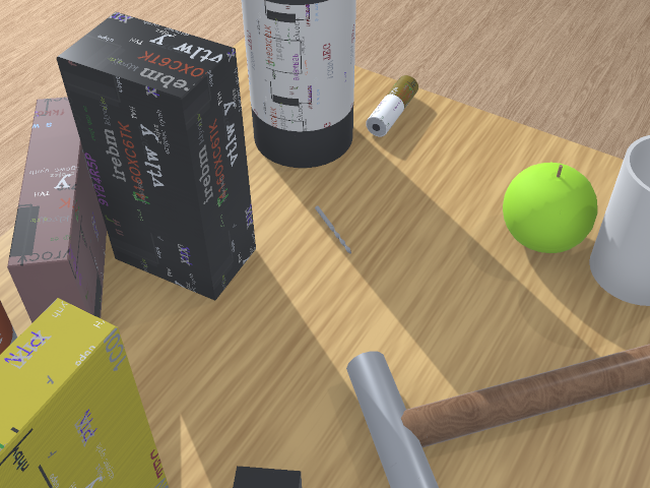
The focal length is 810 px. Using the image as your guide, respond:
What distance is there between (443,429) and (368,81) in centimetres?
39.0

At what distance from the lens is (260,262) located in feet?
2.035

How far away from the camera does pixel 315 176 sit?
68.6cm

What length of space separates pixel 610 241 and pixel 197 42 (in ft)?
1.034

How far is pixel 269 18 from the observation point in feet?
1.949

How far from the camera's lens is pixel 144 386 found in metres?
0.545

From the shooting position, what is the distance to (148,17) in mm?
2396

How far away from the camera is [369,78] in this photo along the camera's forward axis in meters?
0.781

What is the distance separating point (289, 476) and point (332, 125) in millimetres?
307

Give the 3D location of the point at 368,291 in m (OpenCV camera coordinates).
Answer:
(0.032, 0.035, 0.600)

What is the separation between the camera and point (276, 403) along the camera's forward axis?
0.536 metres

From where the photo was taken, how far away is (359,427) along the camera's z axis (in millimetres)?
523

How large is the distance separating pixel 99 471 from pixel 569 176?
1.253ft

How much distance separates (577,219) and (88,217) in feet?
1.146

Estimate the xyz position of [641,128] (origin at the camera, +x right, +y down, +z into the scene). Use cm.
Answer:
(79.8, -29.1, 203.3)

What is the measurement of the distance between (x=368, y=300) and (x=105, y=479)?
246 mm

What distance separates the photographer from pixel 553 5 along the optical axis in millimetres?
2432

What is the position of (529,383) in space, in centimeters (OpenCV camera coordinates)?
(13.0, 8.9, 51.4)
